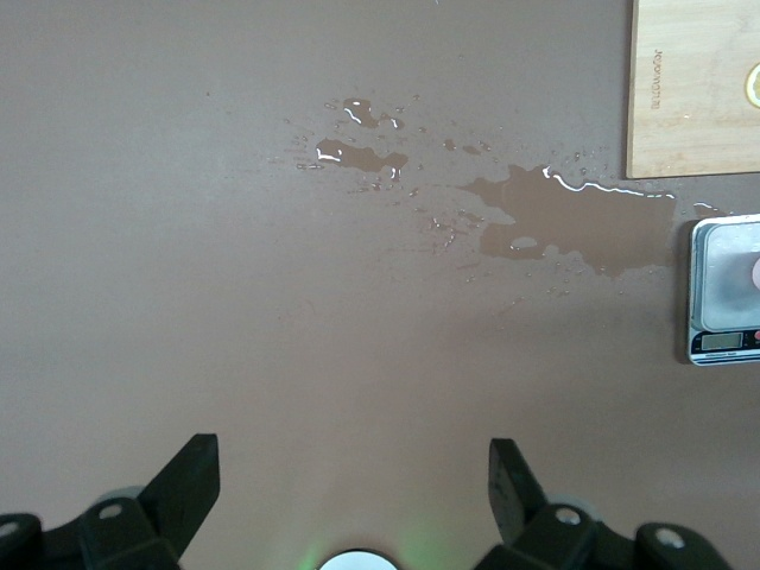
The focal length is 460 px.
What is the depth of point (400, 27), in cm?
57.8
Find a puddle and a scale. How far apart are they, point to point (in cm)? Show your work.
Puddle: at (336, 153), depth ≈ 60.9 cm
Scale: at (724, 272), depth ≈ 59.5 cm
Offset in the image plane ≈ 53.2 cm
Depth offset = 60.9 − 59.5 = 1.4 cm
Distance = √(offset in the image plane² + depth offset²) = √(53.2² + 1.4²) = 53.2 cm
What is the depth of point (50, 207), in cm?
62.5
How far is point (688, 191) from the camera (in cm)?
61.2
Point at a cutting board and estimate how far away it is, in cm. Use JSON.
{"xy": [695, 48], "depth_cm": 56.8}
